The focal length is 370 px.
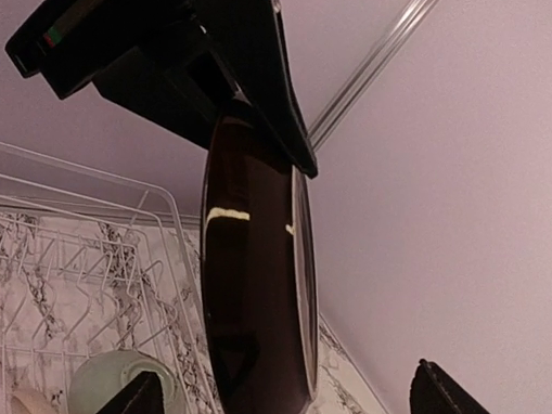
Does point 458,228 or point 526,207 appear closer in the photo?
point 526,207

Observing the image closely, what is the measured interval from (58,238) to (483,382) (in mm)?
660

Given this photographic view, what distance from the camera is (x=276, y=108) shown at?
4.24 inches

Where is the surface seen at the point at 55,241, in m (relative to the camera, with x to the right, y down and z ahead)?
(-0.287, 0.045, 0.429)

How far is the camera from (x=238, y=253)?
0.321ft

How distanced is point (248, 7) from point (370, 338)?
63.9 cm

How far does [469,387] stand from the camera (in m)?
0.499

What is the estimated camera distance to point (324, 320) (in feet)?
2.263

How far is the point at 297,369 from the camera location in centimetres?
10.2

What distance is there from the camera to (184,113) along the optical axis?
0.361ft

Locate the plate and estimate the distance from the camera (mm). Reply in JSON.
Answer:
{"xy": [256, 313], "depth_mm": 96}

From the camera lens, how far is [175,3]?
0.083m

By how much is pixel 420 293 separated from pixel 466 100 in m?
0.334

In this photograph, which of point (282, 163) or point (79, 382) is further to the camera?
point (79, 382)

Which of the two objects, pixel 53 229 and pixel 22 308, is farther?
pixel 53 229

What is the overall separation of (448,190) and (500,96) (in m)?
0.181

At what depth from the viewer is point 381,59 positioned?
0.658 m

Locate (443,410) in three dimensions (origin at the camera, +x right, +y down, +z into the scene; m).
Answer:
(0.038, 0.047, 0.071)
